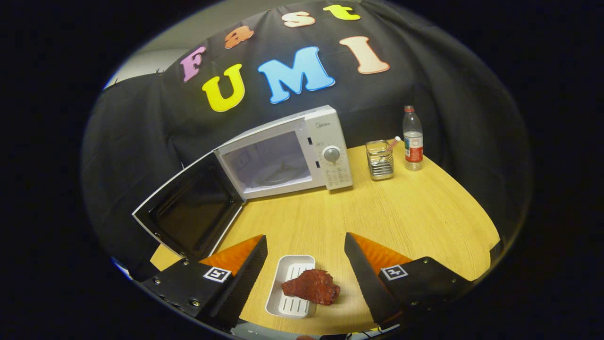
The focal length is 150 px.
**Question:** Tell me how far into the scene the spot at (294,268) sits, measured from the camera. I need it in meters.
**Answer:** ~0.25 m.

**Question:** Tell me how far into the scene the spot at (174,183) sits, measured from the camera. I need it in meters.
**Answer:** ~0.28 m.

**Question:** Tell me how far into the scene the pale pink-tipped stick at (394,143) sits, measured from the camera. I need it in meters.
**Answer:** ~0.33 m.

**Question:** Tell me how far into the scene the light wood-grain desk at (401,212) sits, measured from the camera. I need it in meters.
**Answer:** ~0.29 m.

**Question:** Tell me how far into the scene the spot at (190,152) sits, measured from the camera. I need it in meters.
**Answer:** ~0.87 m.

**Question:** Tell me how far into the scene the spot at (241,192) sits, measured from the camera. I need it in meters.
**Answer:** ~0.52 m.

